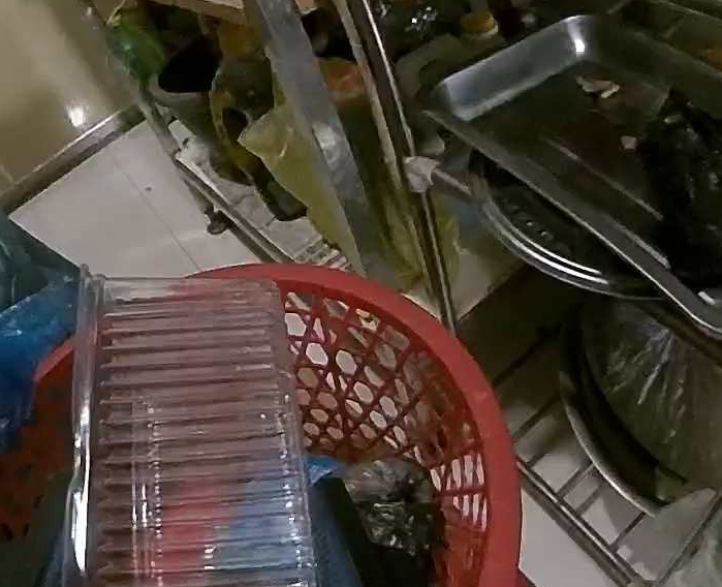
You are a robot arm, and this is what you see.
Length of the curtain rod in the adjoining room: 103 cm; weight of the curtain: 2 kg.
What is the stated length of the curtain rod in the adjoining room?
The stated length of the curtain rod is 103 cm.
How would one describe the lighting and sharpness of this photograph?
The scene is dimly lit and the image is somewhat soft and grainy.
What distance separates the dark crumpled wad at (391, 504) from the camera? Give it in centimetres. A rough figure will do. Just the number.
27
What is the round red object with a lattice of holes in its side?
A plastic basket
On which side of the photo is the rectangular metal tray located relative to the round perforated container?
To its upper right
